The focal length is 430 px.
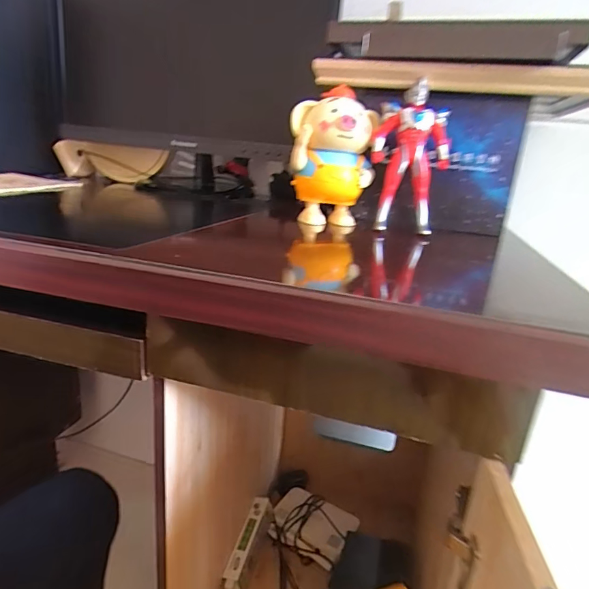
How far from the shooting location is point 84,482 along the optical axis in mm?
547

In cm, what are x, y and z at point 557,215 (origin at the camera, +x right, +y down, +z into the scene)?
(38.8, -11.6, 64.1)

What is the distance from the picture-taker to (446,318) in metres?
0.252

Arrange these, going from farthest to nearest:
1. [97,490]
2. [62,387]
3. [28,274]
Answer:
[62,387] → [97,490] → [28,274]

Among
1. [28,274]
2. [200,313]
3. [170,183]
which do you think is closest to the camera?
[200,313]

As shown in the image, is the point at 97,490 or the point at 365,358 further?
the point at 97,490

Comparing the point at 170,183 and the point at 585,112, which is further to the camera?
the point at 170,183

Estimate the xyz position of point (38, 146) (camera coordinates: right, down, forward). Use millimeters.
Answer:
(-521, -300, 884)

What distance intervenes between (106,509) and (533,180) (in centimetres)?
73.8

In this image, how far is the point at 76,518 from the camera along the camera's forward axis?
0.533 meters

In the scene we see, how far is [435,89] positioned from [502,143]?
0.366 feet

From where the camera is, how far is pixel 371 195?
0.598 metres

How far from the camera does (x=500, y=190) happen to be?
54.5cm

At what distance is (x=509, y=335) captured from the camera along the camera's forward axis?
24.3 cm

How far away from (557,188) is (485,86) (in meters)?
0.247

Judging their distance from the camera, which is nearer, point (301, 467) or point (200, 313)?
point (200, 313)

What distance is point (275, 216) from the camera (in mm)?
845

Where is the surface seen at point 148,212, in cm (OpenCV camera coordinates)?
(-30.7, -17.3, 91.8)

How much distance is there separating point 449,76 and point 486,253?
8.75 inches

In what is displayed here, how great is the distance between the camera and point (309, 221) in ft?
1.790

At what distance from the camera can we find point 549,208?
638 millimetres

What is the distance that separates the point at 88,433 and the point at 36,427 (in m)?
0.211

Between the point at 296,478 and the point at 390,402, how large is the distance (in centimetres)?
65.9
